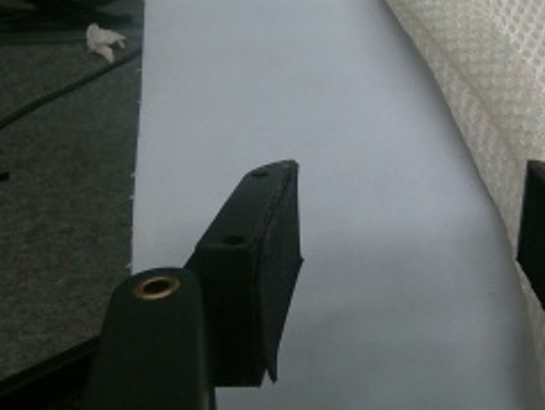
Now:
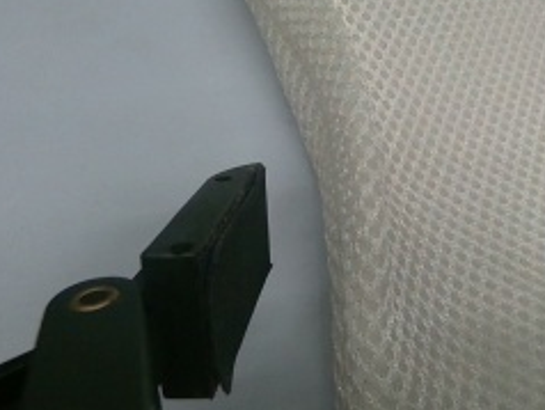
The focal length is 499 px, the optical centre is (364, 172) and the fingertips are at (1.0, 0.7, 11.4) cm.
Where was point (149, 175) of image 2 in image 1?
[334, 199]
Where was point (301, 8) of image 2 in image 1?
[482, 50]
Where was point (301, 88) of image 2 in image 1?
[480, 123]
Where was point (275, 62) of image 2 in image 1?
[450, 101]
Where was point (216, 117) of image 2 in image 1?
[391, 150]
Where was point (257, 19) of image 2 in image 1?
[430, 62]
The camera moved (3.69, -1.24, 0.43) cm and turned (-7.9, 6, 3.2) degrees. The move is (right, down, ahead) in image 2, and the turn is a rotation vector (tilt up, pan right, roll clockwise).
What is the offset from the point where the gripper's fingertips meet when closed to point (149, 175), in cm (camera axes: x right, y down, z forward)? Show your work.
In image 1: (334, 199)
Lens distortion: small
Without the rotation = (334, 199) rotated by (7.9, -6, -3.2) degrees = (281, 133)
Parallax in x = 281 − 149 = 132 px
Pixels from centre = 281 − 364 = -83 px
Depth = (focal length × move right − pixels from centre × move ahead) ÷ parallax = (499 × 3.69 − (-83) × 0.43) ÷ 132 = (1841.31 − (-35.69)) ÷ 132 = 1877 ÷ 132 = 14.2 cm
Right of the camera = (x − centre x) × depth ÷ focal length = (149 − 364) × 14.2 ÷ 499 = -6.1 cm
Down from the camera = (y − centre y) × depth ÷ focal length = (175 − 172) × 14.2 ÷ 499 = 0.1 cm
Offset = (right, down, depth) − fingertips = (-6.1, 0.1, 14.2) − (1.0, 0.7, 11.4) = (-7.1, -0.6, 2.8) cm
If I closed now, would that point be between the fingertips? no
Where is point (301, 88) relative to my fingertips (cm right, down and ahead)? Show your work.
In image 1: (480, 123)
Lens distortion: small
Without the rotation = (480, 123) rotated by (7.9, -6, -3.2) degrees = (423, 49)
Parallax in x = 423 − 301 = 122 px
Pixels from centre = 423 − 364 = 59 px
Depth = (focal length × move right − pixels from centre × move ahead) ÷ parallax = (499 × 3.69 − 59 × 0.43) ÷ 122 = (1841.31 − 25.37) ÷ 122 = 1815.94 ÷ 122 = 14.9 cm
Right of the camera = (x − centre x) × depth ÷ focal length = (301 − 364) × 14.9 ÷ 499 = -1.9 cm
Down from the camera = (y − centre y) × depth ÷ focal length = (88 − 172) × 14.9 ÷ 499 = -2.5 cm
Offset = (right, down, depth) − fingertips = (-1.9, -2.5, 14.9) − (1.0, 0.7, 11.4) = (-2.9, -3.2, 3.5) cm
If I closed now, would that point be between the fingertips? no
